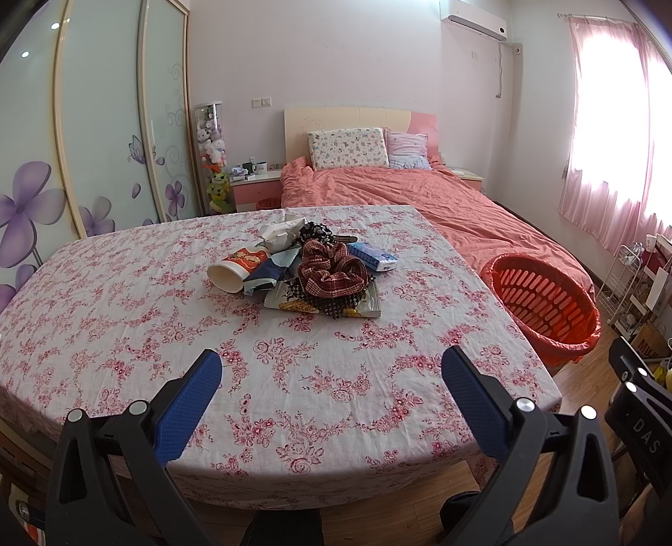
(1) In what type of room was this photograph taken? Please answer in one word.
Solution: Bedroom
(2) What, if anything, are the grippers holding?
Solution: The grippers are not holding anything.
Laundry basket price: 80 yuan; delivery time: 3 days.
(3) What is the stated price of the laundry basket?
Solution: The stated price of the laundry basket is 80 yuan.
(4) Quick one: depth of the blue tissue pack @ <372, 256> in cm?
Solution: The blue tissue pack @ <372, 256> lies at roughly 39.6 centimetres from the camera.
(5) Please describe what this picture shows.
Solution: The picture shows a bedroom in which a pile of small items, including a paper cup and a plaid scrunchie, rests on a surface covered with floral cloth, with robotic grippers in the foreground and a bed behind.
